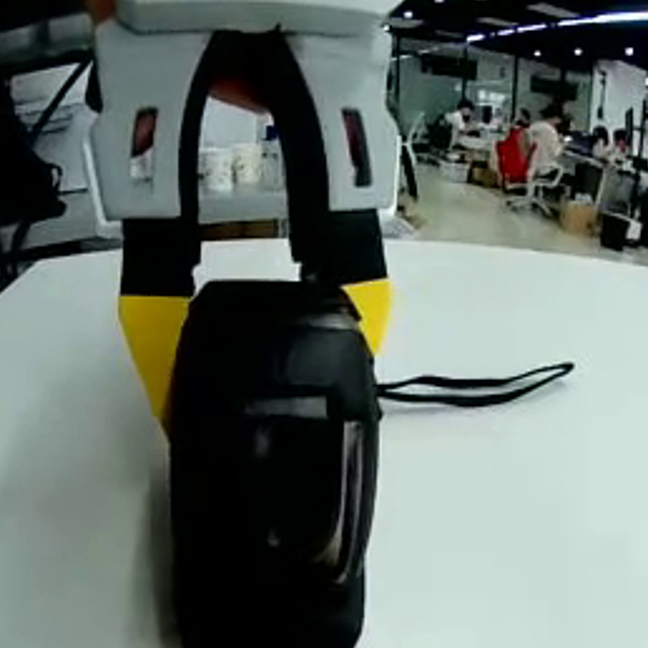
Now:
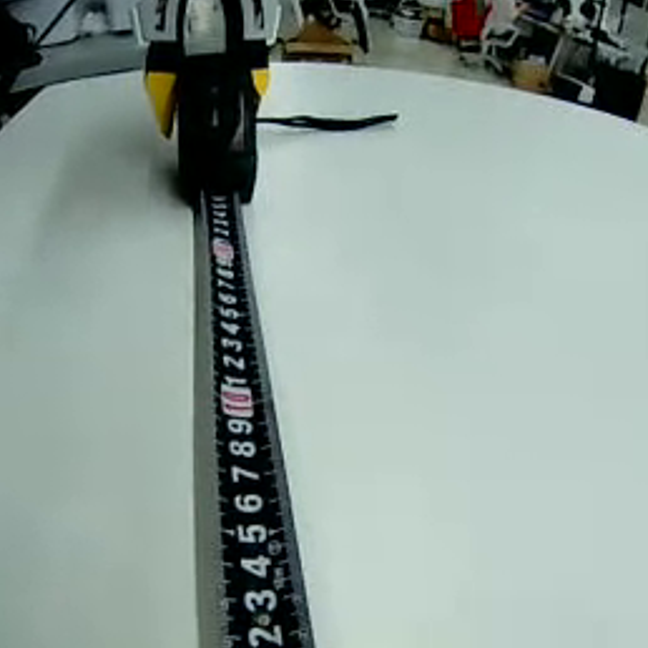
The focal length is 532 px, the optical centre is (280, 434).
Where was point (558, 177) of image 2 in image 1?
out of view
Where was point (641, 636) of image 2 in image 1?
out of view
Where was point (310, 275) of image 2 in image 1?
out of view
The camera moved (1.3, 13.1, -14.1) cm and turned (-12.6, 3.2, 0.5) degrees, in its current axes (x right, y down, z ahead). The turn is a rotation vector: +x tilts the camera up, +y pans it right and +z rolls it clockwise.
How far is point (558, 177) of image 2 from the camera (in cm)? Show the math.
Same point in image 1: out of view, so can't triangulate
Estimated depth ≈ 44.5 cm
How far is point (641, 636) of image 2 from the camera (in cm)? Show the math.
Same point in image 1: out of view, so can't triangulate
Estimated depth ≈ 14.4 cm
